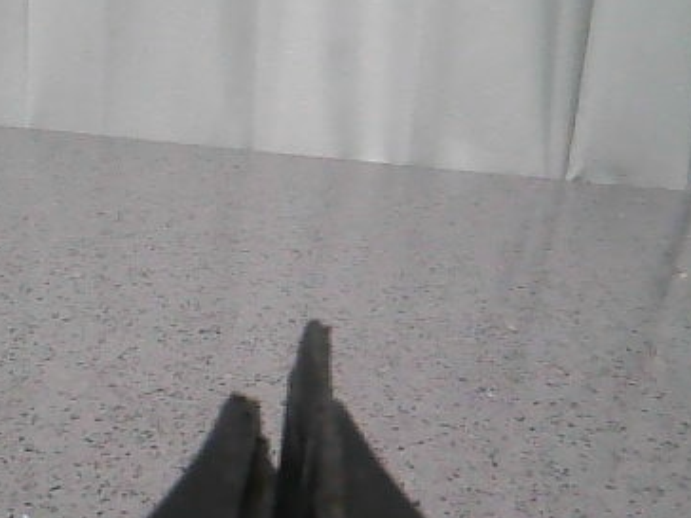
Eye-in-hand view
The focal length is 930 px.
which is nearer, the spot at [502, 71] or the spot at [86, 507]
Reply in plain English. The spot at [86, 507], it seems.
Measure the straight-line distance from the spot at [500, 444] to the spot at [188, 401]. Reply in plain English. About 0.116 meters.
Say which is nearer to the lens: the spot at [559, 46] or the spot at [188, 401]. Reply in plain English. Looks like the spot at [188, 401].
